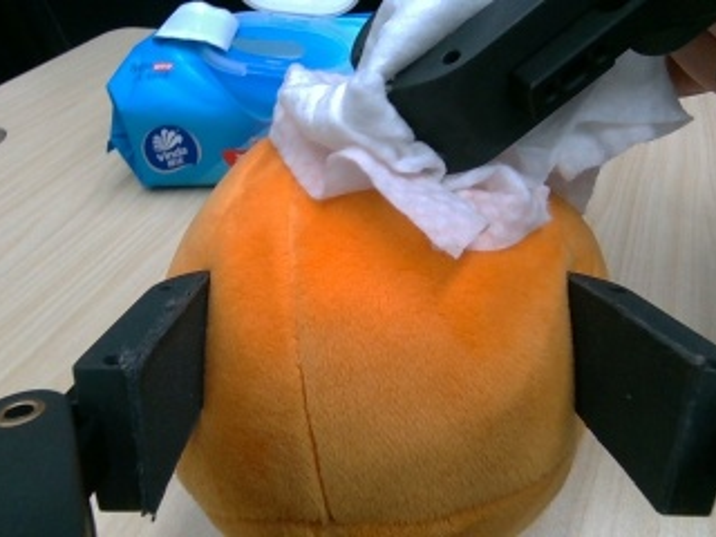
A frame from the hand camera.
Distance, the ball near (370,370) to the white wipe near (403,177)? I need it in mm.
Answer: 34 mm
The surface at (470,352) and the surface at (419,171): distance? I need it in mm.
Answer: 33 mm
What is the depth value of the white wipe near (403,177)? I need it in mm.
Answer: 84 mm
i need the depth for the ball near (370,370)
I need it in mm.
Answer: 70 mm
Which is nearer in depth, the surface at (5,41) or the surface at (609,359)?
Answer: The surface at (609,359)
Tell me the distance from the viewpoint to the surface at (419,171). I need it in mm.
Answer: 87 mm
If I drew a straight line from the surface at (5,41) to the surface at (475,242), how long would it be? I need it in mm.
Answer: 2099 mm
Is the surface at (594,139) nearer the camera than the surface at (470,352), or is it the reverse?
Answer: The surface at (470,352)
